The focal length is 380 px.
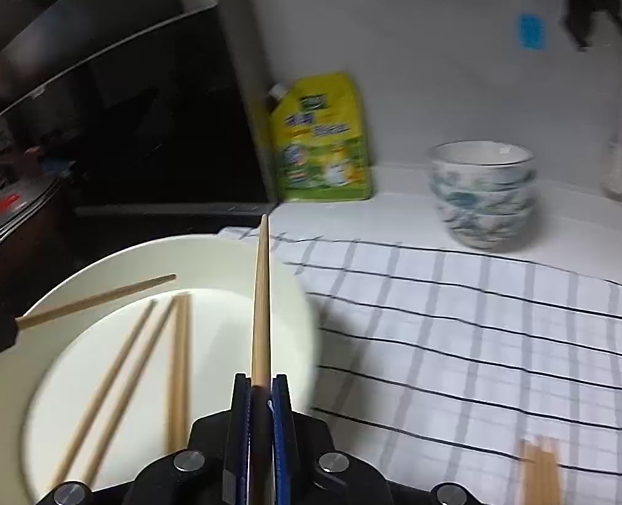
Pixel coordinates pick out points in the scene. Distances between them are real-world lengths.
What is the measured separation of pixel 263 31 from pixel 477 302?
1.420ft

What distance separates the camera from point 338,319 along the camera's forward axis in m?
0.336

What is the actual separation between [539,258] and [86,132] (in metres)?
0.722

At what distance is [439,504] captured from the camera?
6.0 cm

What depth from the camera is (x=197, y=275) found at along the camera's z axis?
0.353 meters

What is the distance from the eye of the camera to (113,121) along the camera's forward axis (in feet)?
1.763

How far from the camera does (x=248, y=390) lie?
106mm

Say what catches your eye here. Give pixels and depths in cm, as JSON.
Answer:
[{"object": "black-gridded white cloth", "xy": [533, 343], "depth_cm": 27.9}]

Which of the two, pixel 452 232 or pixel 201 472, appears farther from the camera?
pixel 452 232

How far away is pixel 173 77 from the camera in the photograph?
17.82 inches

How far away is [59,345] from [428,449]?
35.0 cm

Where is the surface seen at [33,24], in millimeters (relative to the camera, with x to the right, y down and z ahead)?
(-468, -442, 449)

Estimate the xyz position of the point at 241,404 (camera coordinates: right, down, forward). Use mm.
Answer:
(-18, 41, 96)

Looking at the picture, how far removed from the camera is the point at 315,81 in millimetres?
477

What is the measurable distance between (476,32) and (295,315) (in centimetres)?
39.1

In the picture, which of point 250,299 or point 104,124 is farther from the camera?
point 104,124

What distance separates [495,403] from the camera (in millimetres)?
242

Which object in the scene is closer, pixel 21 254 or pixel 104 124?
pixel 21 254
